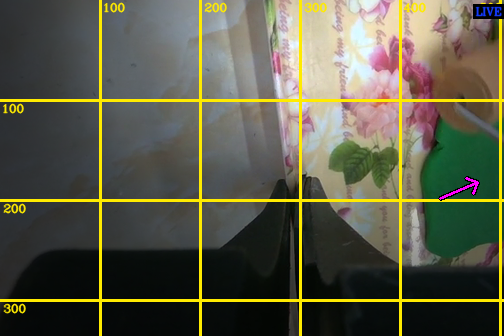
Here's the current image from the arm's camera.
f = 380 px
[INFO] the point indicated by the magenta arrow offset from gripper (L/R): 9.5 cm to the right
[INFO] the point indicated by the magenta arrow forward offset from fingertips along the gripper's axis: 3.2 cm
